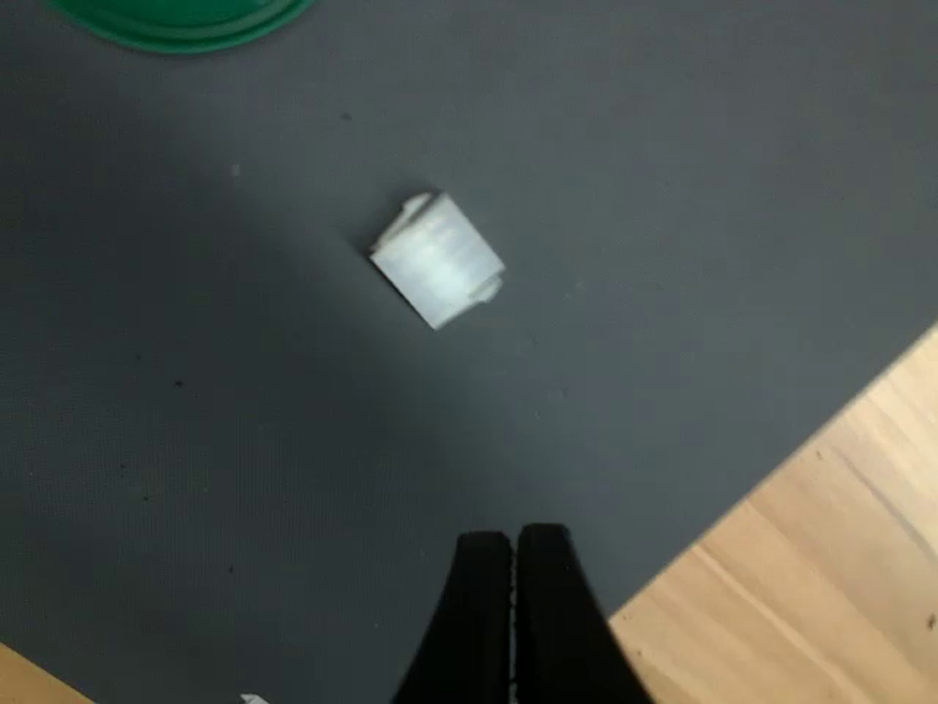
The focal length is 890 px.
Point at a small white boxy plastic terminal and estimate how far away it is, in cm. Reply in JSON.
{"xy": [431, 253], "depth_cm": 22.8}
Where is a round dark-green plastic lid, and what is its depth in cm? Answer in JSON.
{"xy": [154, 25], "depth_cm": 20.4}
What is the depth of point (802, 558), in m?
0.275
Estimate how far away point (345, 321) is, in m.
0.233
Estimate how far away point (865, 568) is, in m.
0.279
